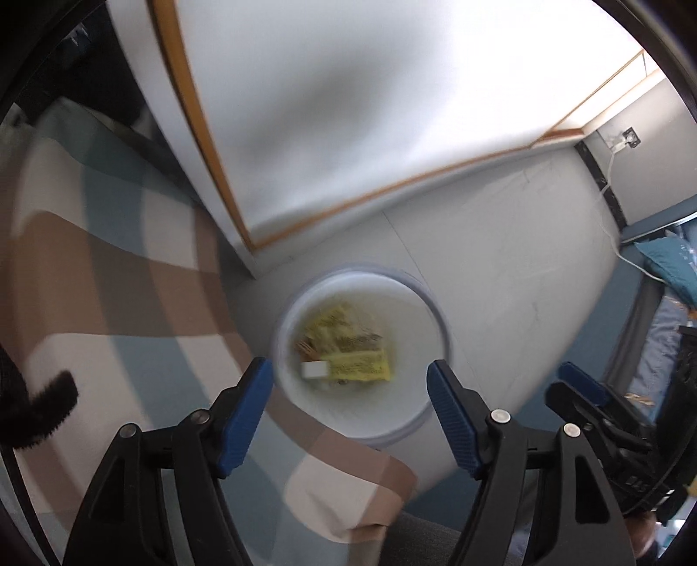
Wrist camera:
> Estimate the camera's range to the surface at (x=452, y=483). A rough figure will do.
In camera coordinates, the surface at (x=452, y=483) has a depth of 0.41 m.
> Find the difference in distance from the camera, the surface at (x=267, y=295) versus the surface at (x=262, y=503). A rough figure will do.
Taking the surface at (x=262, y=503) as the reference, the surface at (x=267, y=295) is farther away by 0.37 m.
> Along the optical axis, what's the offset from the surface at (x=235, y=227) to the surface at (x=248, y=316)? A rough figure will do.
From the viewpoint, the surface at (x=248, y=316) is farther than the surface at (x=235, y=227) by approximately 0.19 m.
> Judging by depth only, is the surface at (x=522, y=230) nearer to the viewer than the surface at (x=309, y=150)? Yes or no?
no
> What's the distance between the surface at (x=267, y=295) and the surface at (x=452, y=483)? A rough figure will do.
In the real scene, the surface at (x=267, y=295) and the surface at (x=452, y=483) are separated by 0.52 m, point to point.
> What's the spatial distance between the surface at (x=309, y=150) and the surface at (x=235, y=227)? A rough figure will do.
The actual distance between the surface at (x=309, y=150) and the surface at (x=235, y=227) is close to 0.12 m.
